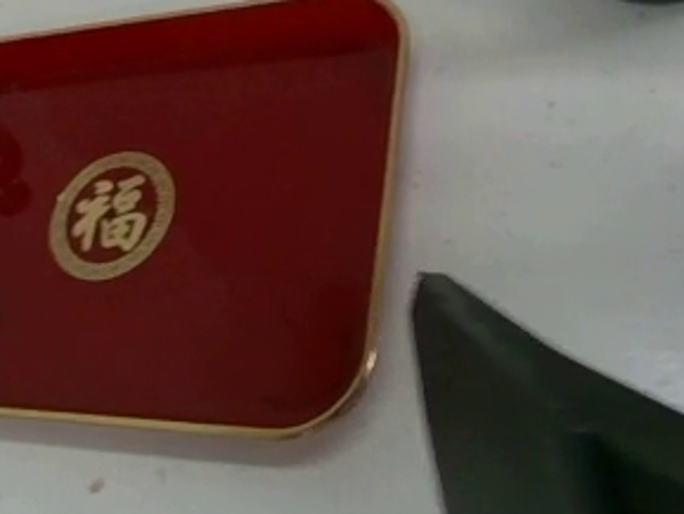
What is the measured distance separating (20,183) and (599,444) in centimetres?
33.9

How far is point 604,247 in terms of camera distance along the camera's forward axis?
294 mm

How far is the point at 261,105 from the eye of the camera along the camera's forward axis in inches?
14.03

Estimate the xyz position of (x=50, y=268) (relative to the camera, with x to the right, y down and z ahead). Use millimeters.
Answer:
(-114, 5, 357)

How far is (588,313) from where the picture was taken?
0.944 feet

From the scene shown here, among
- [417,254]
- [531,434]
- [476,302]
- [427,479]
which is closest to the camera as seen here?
[531,434]

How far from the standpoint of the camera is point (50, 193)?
0.373 metres

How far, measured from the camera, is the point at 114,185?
36.4 centimetres

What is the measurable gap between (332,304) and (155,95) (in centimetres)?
12.7

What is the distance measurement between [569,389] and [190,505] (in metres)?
0.225

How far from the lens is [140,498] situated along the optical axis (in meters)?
0.308

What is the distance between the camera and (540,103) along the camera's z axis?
1.057 ft

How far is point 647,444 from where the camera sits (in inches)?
3.31

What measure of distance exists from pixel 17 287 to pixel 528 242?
0.195 metres

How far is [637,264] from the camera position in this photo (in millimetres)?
289

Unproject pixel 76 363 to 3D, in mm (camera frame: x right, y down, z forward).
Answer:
(-97, 39, 335)

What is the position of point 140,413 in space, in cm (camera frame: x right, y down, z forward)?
(-6.9, 5.3, 31.8)

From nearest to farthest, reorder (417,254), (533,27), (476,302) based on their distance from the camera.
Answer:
(476,302), (417,254), (533,27)

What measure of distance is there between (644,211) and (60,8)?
0.915 feet

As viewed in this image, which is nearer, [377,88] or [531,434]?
[531,434]

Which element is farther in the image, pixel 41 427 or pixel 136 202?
pixel 136 202

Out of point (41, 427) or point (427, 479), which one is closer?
point (427, 479)

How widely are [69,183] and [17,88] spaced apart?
0.219 ft
